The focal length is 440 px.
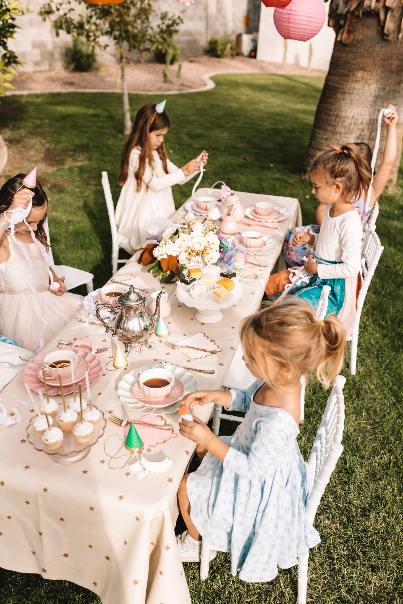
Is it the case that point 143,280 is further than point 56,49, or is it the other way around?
point 56,49

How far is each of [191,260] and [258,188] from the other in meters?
5.51

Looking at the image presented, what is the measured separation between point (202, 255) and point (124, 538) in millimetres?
1719

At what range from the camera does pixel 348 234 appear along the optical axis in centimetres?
315

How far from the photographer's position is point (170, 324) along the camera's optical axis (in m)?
2.60

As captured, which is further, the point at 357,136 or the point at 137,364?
the point at 357,136

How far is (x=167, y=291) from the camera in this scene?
2912mm

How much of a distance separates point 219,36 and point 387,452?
75.6 ft

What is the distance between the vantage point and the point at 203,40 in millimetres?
20656

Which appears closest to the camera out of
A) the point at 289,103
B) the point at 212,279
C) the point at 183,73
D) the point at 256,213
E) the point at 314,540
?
the point at 314,540

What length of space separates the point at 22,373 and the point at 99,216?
489 centimetres

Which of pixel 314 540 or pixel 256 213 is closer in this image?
pixel 314 540

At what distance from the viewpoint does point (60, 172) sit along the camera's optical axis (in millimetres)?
8297

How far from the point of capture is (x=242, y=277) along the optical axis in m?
2.83

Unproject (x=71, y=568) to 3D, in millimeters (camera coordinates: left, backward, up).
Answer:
(522, -1767, -1073)

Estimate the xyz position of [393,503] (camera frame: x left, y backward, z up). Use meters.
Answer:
(-1.22, -2.80, -1.28)

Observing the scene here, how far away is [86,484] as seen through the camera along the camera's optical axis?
1632 mm

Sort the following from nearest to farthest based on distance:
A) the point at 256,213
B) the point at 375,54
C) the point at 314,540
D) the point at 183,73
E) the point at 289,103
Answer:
the point at 314,540, the point at 256,213, the point at 375,54, the point at 289,103, the point at 183,73

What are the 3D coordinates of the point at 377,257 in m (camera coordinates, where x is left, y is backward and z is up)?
(-1.25, -3.12, 0.31)

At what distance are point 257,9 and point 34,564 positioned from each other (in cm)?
2646

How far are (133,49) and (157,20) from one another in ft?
36.1

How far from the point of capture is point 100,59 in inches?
662

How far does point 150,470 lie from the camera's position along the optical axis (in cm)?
169
